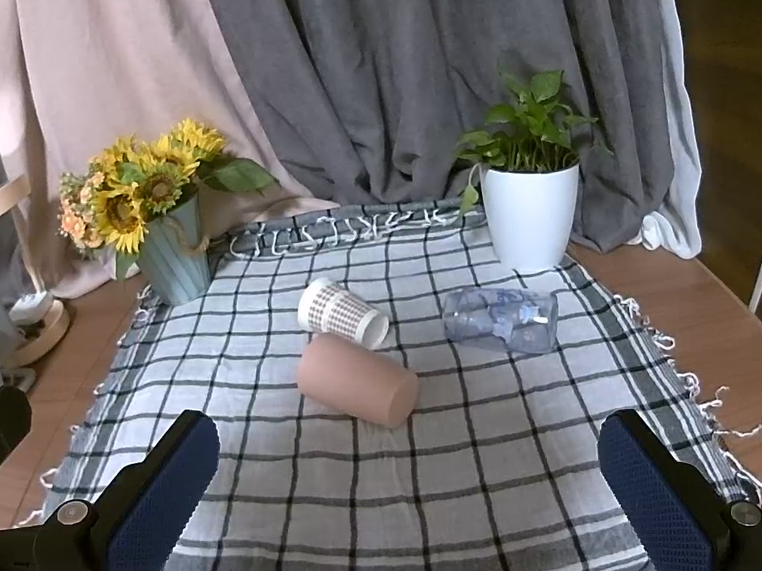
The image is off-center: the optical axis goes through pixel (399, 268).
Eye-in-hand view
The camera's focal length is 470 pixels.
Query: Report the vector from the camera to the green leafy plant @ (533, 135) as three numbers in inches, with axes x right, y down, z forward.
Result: (6.4, -7.3, 22.2)
